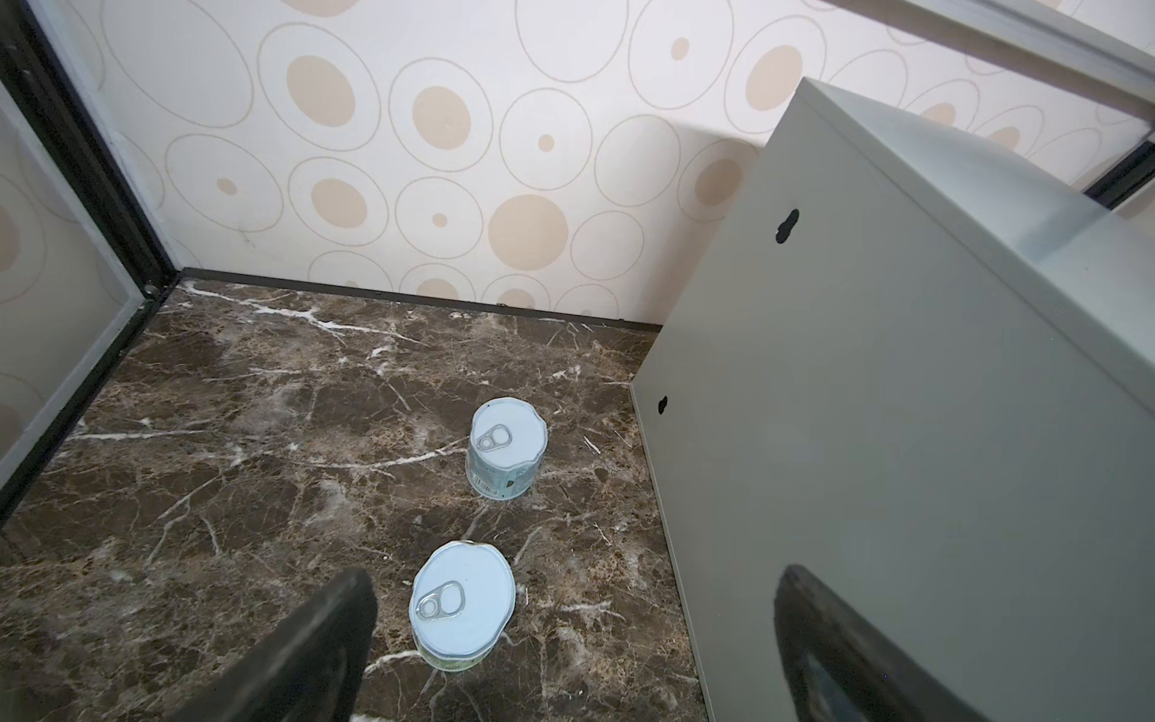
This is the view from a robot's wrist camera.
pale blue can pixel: (506,452)
